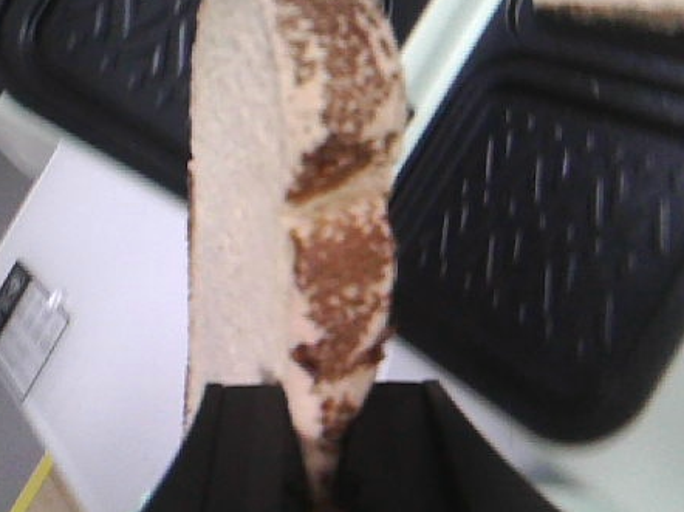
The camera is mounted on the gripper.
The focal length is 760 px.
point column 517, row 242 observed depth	11.2 inches.
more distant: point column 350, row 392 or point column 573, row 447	Point column 573, row 447.
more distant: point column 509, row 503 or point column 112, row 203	Point column 112, row 203.
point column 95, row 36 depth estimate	11.3 inches.
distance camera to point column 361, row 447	3.8 inches.
